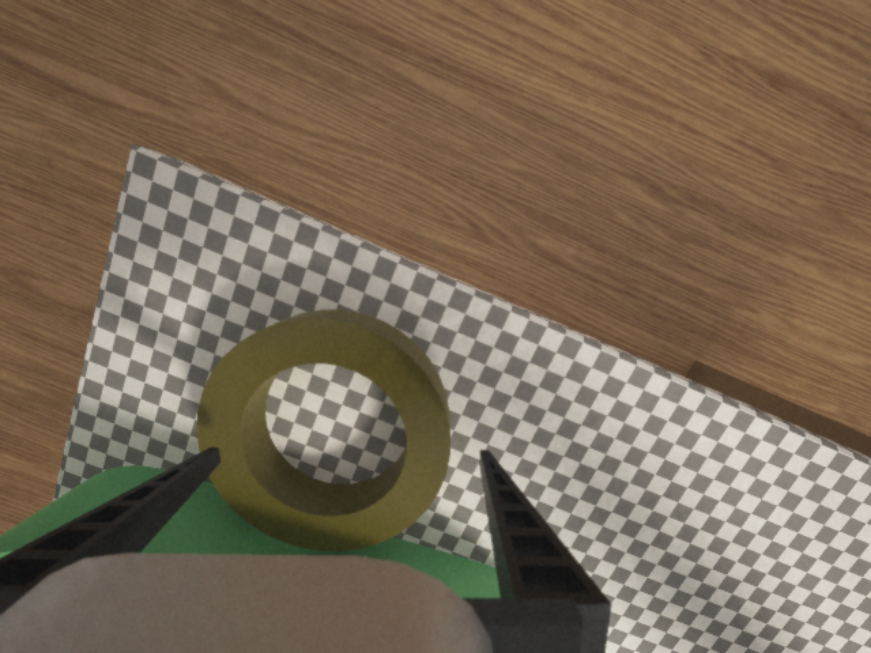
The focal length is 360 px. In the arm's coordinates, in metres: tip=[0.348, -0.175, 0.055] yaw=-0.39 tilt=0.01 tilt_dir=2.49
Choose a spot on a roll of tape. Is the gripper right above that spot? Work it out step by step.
Roll of tape: pixel (294, 493)
Where the gripper would land: (366, 417)
Gap right in the picture ≈ -0.034 m
Gap up in the picture ≈ -0.033 m
Picture right, in the arm's axes = (cos(yaw), sin(yaw)) = (cos(-0.39), sin(-0.39)) = (0.925, -0.380)
Picture up, in the arm's axes = (-sin(yaw), cos(yaw)) = (0.380, 0.925)
Move = gap right · picture right + gap up · picture up = -0.034 · (0.925, -0.380) + (-0.033) · (0.380, 0.925) = (-0.044, -0.018) m
New position = tip + move = (0.348, -0.175) + (-0.044, -0.018) = (0.304, -0.193) m
Length of the move = √((-0.044)² + (-0.018)²) = 0.048 m
Lined up (within 0.02 m)? 0.048 ≥ 0.02, so no
